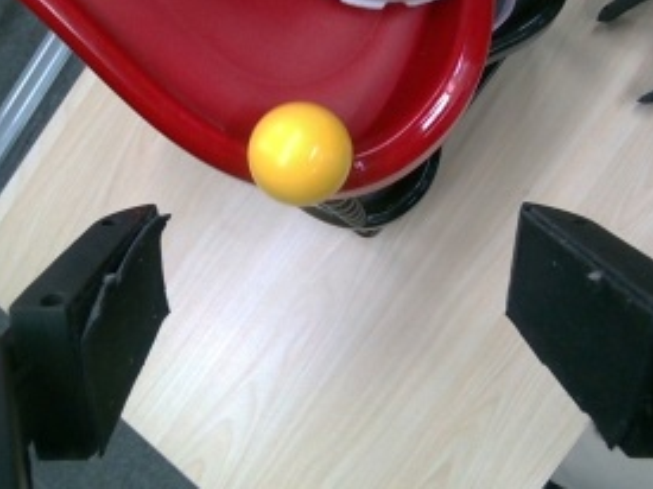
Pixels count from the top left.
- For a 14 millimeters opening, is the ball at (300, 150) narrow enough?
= No
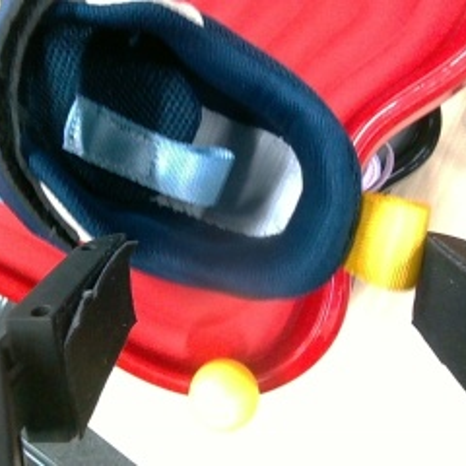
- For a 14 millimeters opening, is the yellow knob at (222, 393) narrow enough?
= No
